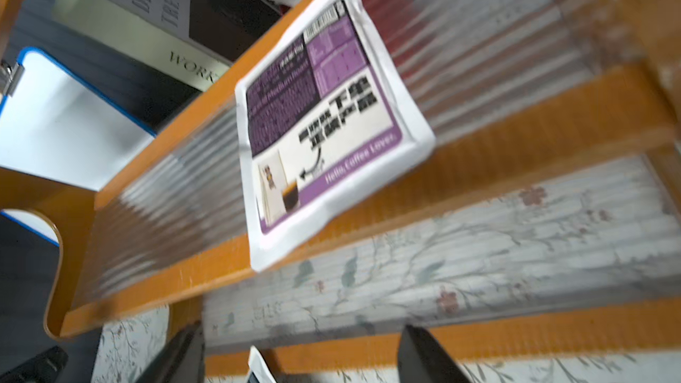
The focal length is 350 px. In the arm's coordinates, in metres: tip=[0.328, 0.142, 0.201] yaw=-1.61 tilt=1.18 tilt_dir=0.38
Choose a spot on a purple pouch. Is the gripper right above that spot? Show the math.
Purple pouch: pixel (323, 120)
Going straight down, the gripper lands at: (522, 363)
Error right in the picture ≈ -0.016 m
Error up in the picture ≈ 0.089 m
Picture right, in the arm's axes = (cos(yaw), sin(yaw)) = (cos(-1.61), sin(-1.61)) = (-0.039, -0.999)
Picture up, in the arm's axes = (-sin(yaw), cos(yaw)) = (0.999, -0.039)
Move = error right * picture right + error up * picture up = -0.016 * (-0.039, -0.999) + 0.089 * (0.999, -0.039) = (0.090, 0.013) m
Goal = tip + move = (0.328, 0.142) + (0.090, 0.013) = (0.418, 0.155) m
Length of the move = sqrt(0.090^2 + 0.013^2) = 0.091 m
Lined up (within 0.02 m)? 0.091 >= 0.02, so no
